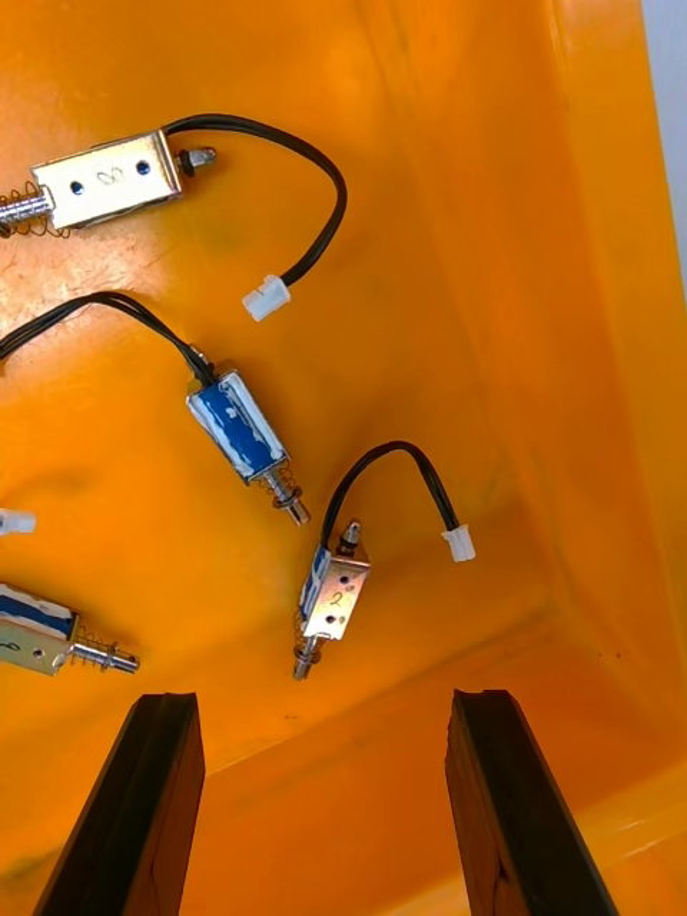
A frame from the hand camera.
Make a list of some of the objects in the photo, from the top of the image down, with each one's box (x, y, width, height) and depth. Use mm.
1. orange plastic bin: [0, 0, 687, 916], 141 mm
2. small metal solenoid: [0, 129, 216, 109], 123 mm
3. small metal solenoid: [187, 372, 124, 153], 146 mm
4. small metal solenoid: [293, 520, 78, 160], 173 mm
5. small metal solenoid: [0, 584, 140, 92], 160 mm

